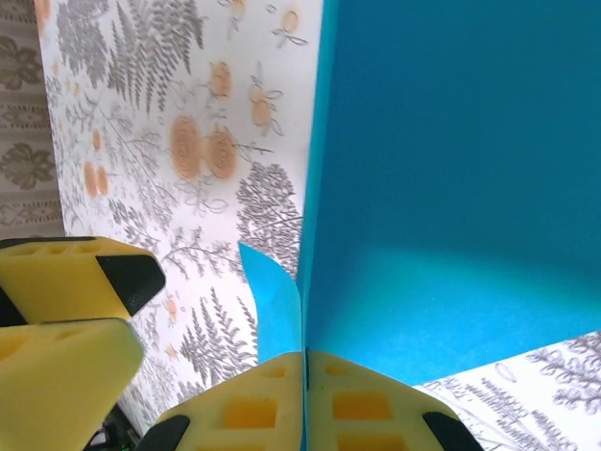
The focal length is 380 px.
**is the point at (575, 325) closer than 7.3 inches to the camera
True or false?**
true

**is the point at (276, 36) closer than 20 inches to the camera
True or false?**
true

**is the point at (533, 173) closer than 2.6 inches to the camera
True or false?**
false

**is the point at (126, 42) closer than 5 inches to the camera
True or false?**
false

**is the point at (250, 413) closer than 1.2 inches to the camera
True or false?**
false

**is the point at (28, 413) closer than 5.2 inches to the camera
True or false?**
true

